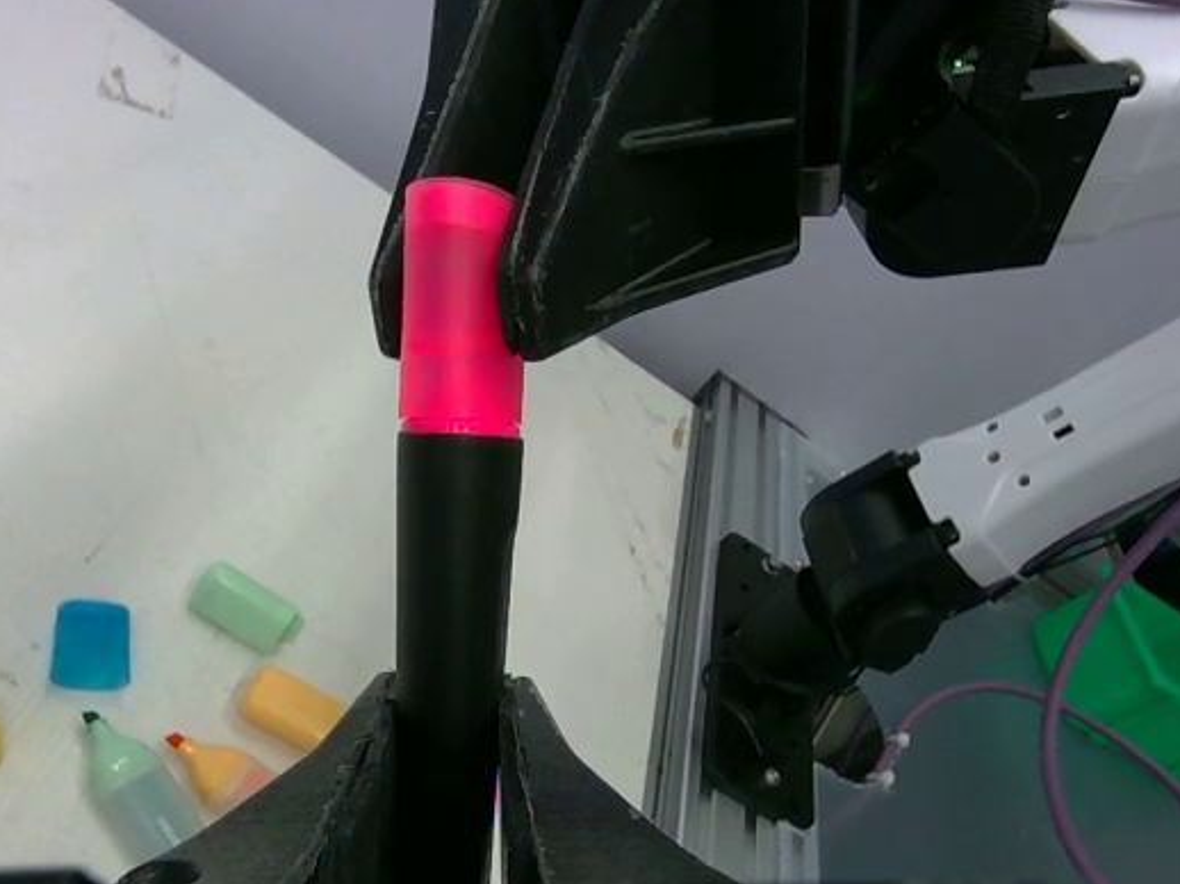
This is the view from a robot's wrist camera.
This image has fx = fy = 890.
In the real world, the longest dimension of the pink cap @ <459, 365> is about 1.3 in.
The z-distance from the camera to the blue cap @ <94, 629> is 12.9 in.
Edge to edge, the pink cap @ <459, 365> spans 0.5 in.
